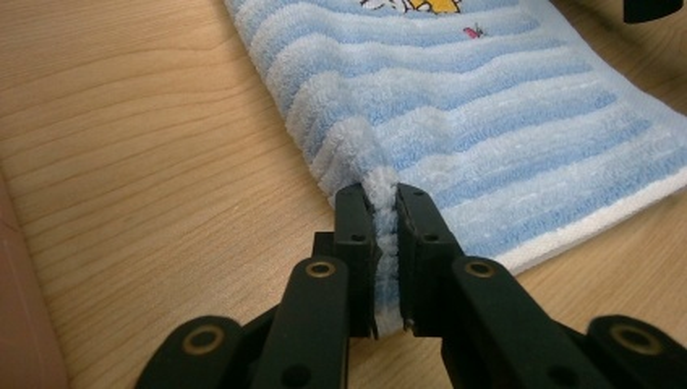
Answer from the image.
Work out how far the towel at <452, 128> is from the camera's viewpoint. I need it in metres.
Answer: 0.124
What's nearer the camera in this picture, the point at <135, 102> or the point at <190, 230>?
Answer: point at <190, 230>
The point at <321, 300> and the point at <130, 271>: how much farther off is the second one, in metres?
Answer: 0.041
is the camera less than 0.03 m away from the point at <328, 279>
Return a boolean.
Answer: False
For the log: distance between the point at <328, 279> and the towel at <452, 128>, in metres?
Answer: 0.081
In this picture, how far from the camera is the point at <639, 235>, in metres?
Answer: 0.135
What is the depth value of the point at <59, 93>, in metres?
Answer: 0.129
